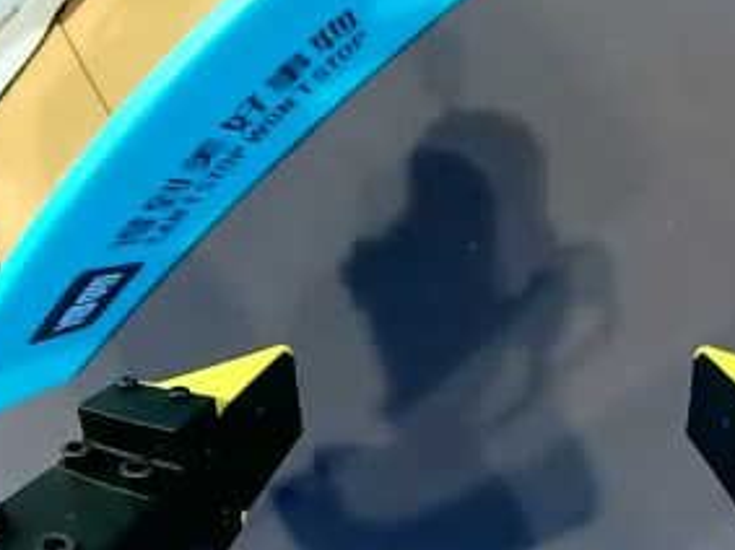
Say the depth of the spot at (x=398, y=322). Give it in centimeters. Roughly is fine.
~29 centimeters

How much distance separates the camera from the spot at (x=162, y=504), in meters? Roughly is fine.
~0.07 meters

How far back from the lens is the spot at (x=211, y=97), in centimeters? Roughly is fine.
~17 centimeters

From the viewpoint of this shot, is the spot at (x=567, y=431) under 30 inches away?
yes

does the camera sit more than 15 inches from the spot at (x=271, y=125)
no

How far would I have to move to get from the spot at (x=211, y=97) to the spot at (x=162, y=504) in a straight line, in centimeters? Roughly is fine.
~14 centimeters

